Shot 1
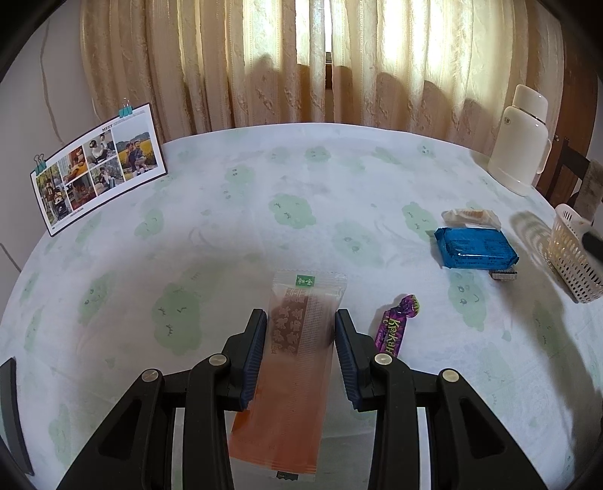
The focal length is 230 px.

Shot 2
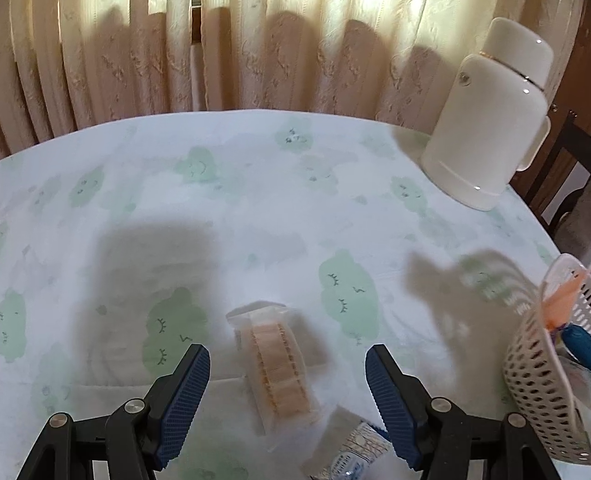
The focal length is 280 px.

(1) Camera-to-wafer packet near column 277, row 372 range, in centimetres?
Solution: Roughly 13.4 cm.
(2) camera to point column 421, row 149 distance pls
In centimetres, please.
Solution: 37.3 cm, roughly.
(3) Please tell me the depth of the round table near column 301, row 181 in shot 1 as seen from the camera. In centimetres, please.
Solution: Somewhere near 30.1 cm.
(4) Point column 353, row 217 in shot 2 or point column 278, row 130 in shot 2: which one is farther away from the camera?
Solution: Looks like point column 278, row 130 in shot 2.
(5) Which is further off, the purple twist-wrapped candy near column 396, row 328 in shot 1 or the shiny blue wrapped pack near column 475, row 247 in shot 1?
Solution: My answer is the shiny blue wrapped pack.
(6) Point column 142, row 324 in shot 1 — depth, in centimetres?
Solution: Around 15.7 cm.
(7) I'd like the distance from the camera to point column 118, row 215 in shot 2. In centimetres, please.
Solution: Somewhere near 21.5 cm.
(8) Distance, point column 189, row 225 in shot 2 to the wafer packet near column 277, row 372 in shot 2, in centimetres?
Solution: I'd say 13.9 cm.
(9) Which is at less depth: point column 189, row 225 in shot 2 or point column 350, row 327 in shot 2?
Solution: Point column 350, row 327 in shot 2 is nearer the lens.
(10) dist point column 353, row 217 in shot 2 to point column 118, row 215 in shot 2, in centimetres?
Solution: They're about 21.0 cm apart.
